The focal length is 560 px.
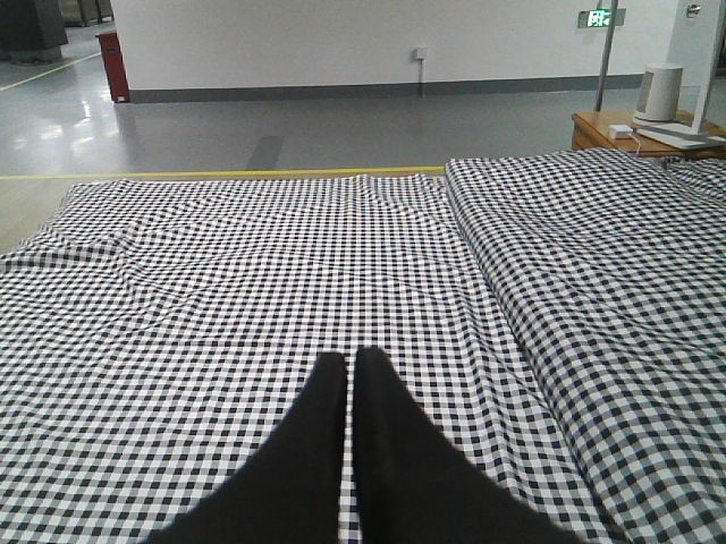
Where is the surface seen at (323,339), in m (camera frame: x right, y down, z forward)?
(-0.042, 0.144, 0.882)

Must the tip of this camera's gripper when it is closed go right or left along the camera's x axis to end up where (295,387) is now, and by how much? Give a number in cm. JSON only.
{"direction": "left", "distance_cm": 7.7}

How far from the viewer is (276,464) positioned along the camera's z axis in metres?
0.076

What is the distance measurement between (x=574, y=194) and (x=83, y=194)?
1.191 metres

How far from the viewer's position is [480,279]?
102.1cm

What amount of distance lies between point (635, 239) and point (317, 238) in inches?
23.95

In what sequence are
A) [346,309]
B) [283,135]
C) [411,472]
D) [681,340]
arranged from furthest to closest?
[283,135], [346,309], [681,340], [411,472]

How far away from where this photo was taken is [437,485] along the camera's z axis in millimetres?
70

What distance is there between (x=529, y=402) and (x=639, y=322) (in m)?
0.192

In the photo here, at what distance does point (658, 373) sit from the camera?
66.1 centimetres

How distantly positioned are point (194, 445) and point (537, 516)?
68.9 centimetres

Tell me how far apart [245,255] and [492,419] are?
0.623m

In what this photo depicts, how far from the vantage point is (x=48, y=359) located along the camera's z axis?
2.821 feet

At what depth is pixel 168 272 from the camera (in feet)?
3.575

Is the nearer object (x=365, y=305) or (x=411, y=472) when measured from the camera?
(x=411, y=472)

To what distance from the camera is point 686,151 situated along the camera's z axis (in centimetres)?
163.1

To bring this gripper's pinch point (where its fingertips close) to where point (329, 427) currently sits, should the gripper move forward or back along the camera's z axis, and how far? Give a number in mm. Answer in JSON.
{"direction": "back", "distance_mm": 35}

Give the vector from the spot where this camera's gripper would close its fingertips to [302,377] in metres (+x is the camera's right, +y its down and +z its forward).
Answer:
(-0.069, 0.155, 0.678)

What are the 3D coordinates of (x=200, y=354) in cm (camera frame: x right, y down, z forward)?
(-22.8, 16.1, 85.4)

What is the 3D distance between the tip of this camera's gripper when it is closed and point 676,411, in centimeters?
61.4

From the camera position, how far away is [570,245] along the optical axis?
0.987m

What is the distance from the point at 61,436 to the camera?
0.712m

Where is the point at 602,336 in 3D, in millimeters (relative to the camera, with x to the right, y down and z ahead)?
(328, 115, 739)

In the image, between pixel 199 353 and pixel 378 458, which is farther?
pixel 199 353

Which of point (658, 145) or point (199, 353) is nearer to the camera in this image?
point (199, 353)

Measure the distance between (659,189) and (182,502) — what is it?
1.040 m

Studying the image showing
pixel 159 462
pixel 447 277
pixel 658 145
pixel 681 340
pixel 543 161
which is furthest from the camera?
pixel 658 145
